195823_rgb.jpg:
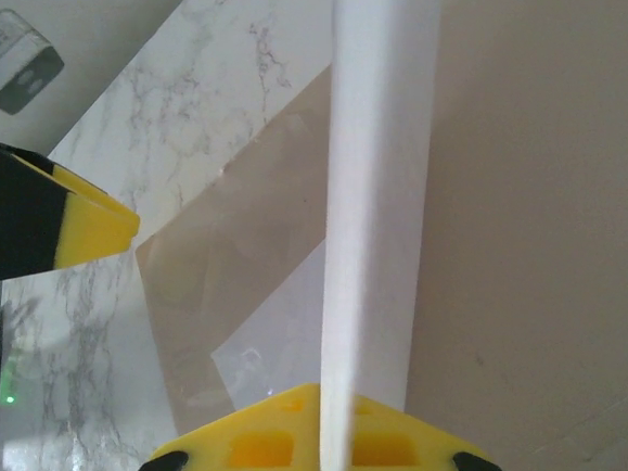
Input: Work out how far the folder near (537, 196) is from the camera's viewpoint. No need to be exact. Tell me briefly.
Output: 174 millimeters, roughly.
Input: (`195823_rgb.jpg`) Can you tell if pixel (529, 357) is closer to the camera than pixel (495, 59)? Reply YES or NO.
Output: YES
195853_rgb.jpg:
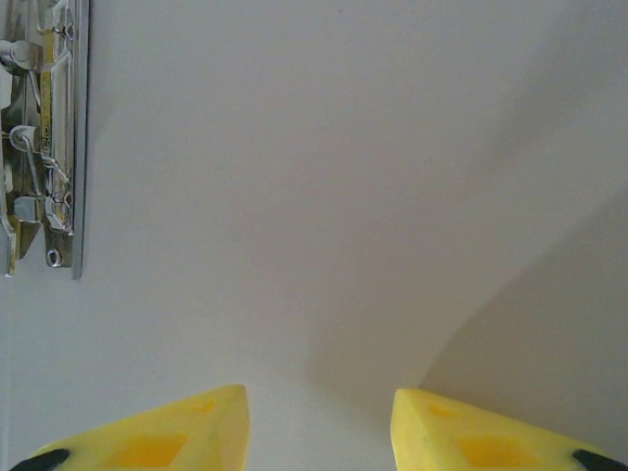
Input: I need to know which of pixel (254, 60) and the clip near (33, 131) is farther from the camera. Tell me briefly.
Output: The clip near (33, 131) is deeper.
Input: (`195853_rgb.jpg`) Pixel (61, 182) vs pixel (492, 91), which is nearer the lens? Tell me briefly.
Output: Pixel (492, 91) sits closer.
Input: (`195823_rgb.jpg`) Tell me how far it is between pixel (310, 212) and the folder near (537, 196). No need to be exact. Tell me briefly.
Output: The distance is about 117 millimeters.
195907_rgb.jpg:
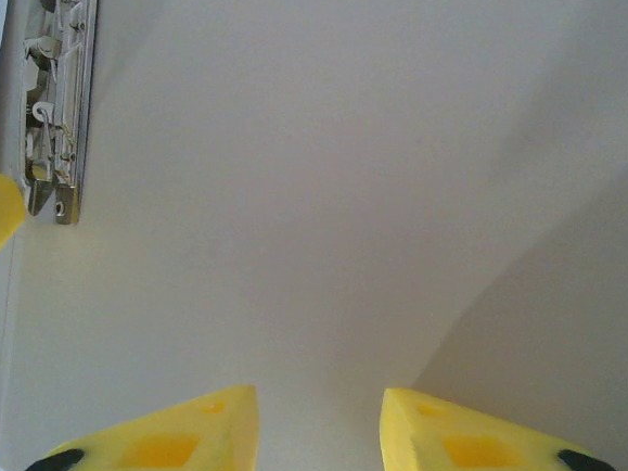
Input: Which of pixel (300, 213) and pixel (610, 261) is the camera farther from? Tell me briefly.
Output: Pixel (300, 213) lies farther out.
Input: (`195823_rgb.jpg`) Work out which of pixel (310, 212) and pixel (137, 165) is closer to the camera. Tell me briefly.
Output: Pixel (310, 212) is nearer the lens.
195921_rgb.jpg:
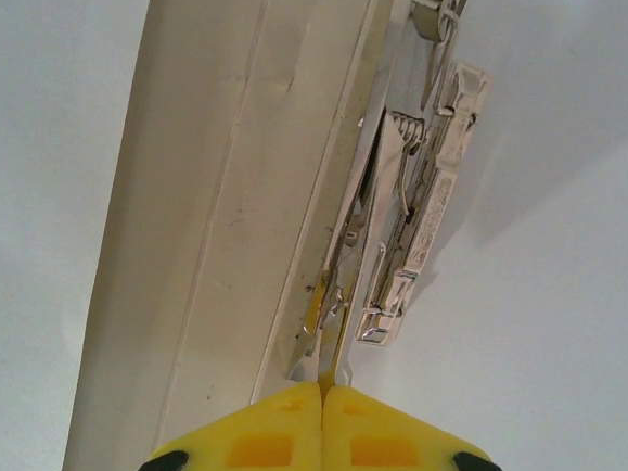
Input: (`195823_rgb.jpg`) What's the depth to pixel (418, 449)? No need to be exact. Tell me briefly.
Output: Close to 65 millimeters.
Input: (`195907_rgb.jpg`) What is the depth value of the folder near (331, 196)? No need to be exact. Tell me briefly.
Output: Approximately 104 millimeters.
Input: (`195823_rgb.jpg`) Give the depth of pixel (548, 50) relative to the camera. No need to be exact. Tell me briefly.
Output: Somewhere near 195 millimeters.
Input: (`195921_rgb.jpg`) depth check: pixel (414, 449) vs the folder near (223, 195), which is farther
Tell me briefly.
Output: The farther one is the folder near (223, 195).
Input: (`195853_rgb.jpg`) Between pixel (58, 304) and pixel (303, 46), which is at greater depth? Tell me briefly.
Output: The farther one is pixel (58, 304).
